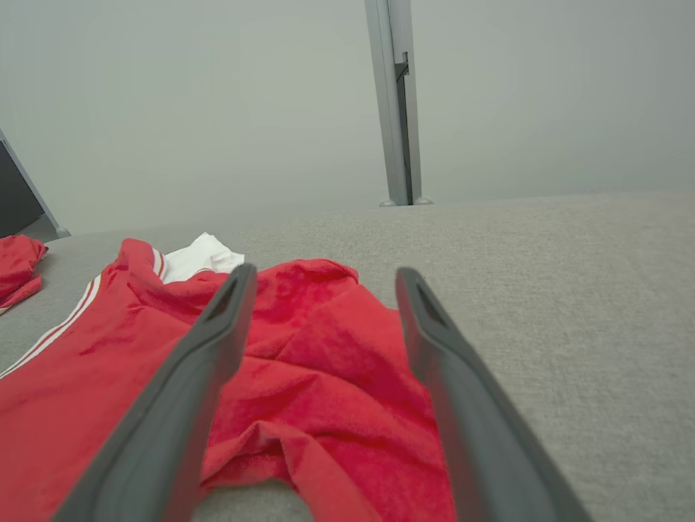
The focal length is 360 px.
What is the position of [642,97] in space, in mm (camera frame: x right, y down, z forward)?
(436, -241, 519)

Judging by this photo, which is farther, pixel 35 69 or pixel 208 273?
pixel 35 69

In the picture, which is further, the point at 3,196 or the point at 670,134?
the point at 3,196

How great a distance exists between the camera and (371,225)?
37.0cm

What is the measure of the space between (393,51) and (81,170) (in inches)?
31.06

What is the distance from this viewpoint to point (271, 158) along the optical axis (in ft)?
2.298

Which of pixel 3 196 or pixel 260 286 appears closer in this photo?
pixel 260 286

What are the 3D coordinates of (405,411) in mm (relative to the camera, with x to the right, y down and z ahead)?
(26, 68, 162)

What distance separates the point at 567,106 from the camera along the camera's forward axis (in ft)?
1.795

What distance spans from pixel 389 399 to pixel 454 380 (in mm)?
101

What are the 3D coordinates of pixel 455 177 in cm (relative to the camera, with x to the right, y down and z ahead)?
(19.5, -15.3, 64.8)

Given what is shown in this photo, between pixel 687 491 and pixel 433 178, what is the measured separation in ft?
1.892

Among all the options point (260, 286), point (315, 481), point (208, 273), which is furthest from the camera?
point (208, 273)

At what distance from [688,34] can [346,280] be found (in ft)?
2.000

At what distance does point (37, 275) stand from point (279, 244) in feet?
1.044

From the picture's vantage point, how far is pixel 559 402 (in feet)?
0.575

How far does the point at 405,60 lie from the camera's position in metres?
0.563

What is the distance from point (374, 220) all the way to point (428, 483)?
270 mm

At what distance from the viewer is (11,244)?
40.9 cm

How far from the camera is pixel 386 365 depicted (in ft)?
0.542

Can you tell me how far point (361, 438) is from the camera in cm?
16.0

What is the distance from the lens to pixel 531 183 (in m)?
0.623

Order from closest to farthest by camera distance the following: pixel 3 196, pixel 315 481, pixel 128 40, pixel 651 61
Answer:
pixel 315 481, pixel 651 61, pixel 128 40, pixel 3 196
